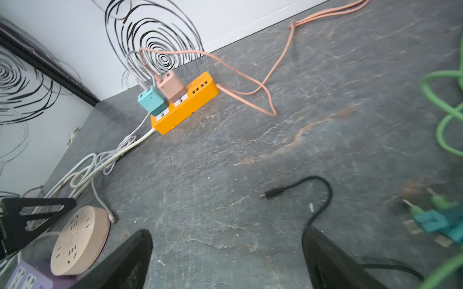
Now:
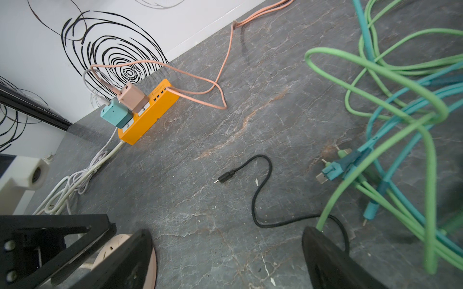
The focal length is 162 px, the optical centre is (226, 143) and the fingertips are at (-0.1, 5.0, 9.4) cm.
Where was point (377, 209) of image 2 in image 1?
out of view
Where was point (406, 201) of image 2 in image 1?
out of view
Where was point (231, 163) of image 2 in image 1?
[279, 178]
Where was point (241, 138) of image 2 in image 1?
[292, 152]
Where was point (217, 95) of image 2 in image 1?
[263, 98]
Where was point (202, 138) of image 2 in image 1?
[244, 143]
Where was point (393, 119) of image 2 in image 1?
out of view
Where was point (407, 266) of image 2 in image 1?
out of view
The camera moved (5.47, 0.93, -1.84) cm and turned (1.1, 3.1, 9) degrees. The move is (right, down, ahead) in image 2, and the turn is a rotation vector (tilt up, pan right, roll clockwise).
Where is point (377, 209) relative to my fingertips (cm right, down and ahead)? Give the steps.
Same point in image 1: out of view, so can't triangulate
Estimated depth ~ 13.1 cm
Right of the camera ~ 12.3 cm
Down from the camera ~ 5.1 cm
Offset = (right, down, depth) - fingertips = (12.3, 5.1, 13.1) - (-0.1, 5.0, 9.4) = (12.4, 0.1, 3.7) cm
If I closed now, would that point be between the fingertips? no
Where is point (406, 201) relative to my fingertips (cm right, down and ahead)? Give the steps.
Same point in image 1: out of view, so can't triangulate
Estimated depth ~ 11.9 cm
Right of the camera ~ 13.3 cm
Down from the camera ~ 4.1 cm
Offset = (right, down, depth) - fingertips = (13.3, 4.1, 11.9) - (-0.1, 5.0, 9.4) = (13.4, -0.9, 2.5) cm
If I closed now, would that point be between the fingertips? no
